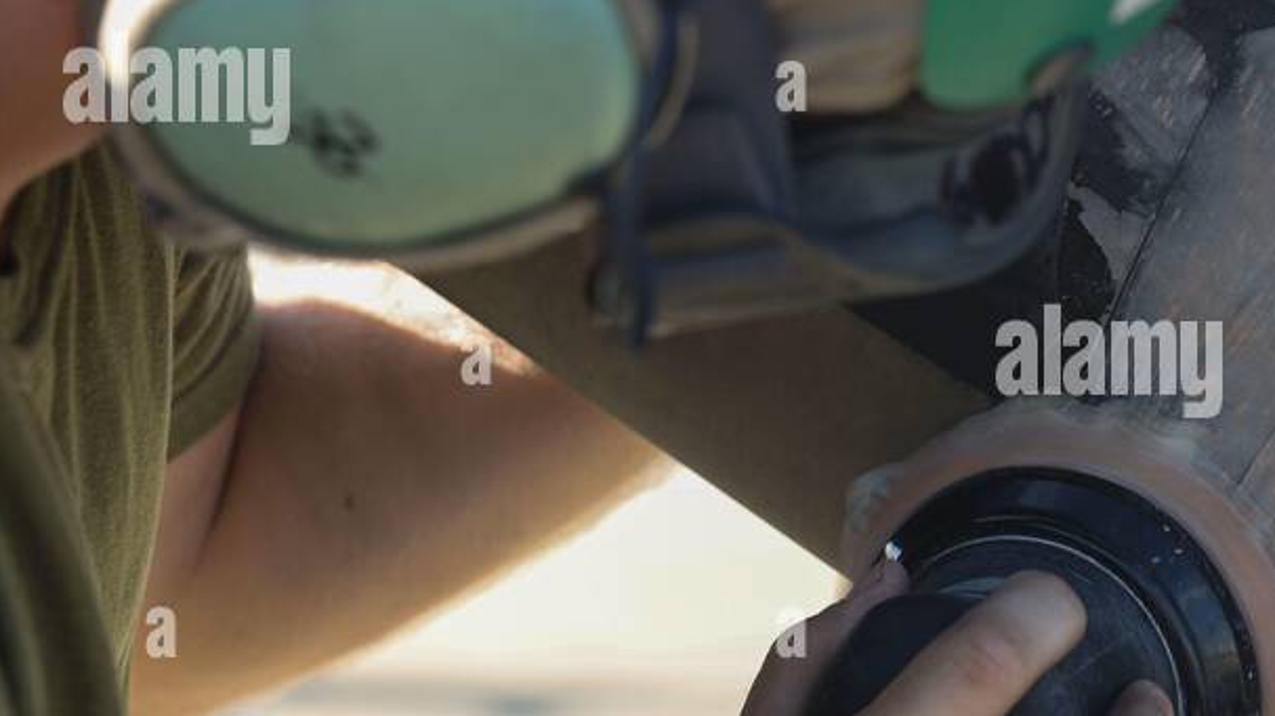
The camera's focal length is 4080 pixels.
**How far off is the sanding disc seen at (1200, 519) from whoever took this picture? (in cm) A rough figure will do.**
Approx. 93 cm

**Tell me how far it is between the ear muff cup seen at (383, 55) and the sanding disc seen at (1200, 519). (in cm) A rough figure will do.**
Approx. 25 cm

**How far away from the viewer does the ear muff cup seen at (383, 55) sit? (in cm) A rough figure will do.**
Approx. 76 cm

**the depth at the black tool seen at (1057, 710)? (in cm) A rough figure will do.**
Approx. 91 cm

